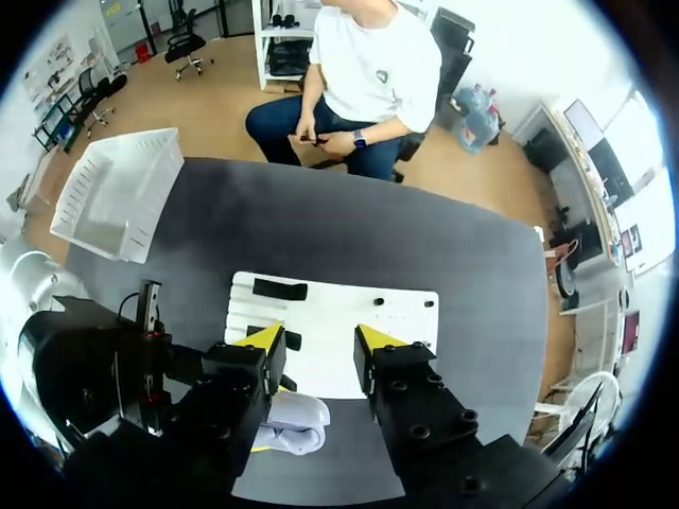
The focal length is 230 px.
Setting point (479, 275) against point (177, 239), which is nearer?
point (177, 239)

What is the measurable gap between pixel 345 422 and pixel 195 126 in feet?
6.259

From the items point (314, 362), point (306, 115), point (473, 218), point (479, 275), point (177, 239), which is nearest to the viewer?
point (314, 362)

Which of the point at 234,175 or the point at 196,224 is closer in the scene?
the point at 196,224

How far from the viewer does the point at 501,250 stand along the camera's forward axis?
35.6cm

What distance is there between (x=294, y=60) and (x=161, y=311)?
6.013 ft

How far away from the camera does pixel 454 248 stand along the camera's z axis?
0.344 m

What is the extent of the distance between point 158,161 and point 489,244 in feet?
1.994

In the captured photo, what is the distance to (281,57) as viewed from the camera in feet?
4.054

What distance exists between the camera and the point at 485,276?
333 millimetres

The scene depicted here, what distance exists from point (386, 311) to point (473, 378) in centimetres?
21.4

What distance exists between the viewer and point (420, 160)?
1388 millimetres

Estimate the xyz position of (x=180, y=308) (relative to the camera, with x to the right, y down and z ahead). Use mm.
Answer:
(-214, 89, 270)

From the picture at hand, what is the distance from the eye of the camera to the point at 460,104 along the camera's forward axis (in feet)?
4.543

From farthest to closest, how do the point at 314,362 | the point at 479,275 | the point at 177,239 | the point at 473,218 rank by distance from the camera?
the point at 473,218, the point at 479,275, the point at 177,239, the point at 314,362

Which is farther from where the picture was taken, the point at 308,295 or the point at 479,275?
the point at 479,275

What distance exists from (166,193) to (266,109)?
498 millimetres

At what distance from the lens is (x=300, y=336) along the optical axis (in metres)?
0.239

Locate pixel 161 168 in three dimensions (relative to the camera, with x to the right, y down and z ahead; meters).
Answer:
(-0.275, -0.132, 0.282)

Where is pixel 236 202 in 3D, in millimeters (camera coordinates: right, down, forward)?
(-146, -72, 333)

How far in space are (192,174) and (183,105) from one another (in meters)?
1.890

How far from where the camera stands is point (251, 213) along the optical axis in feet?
1.080

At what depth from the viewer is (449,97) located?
1.400 meters
